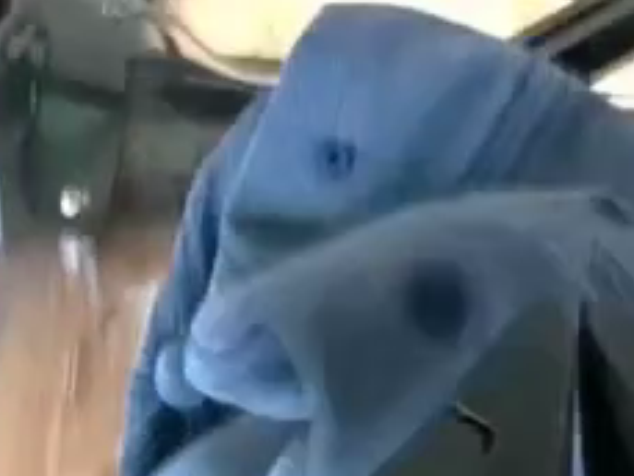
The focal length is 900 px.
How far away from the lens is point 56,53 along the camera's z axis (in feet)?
1.036

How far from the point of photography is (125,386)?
0.888 ft

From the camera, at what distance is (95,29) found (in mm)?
319

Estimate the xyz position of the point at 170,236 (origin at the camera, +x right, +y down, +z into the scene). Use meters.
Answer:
(-0.045, -0.001, 0.307)

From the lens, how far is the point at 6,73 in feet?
0.990

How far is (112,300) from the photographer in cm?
28.8

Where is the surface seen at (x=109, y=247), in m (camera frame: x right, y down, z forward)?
(-0.063, 0.003, 0.301)

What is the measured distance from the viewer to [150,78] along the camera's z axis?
0.325 m

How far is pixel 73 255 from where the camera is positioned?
0.976 ft

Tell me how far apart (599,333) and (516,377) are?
14mm

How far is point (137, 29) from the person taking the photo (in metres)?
0.327

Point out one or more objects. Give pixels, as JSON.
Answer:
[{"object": "blue-grey hat", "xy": [447, 264]}]
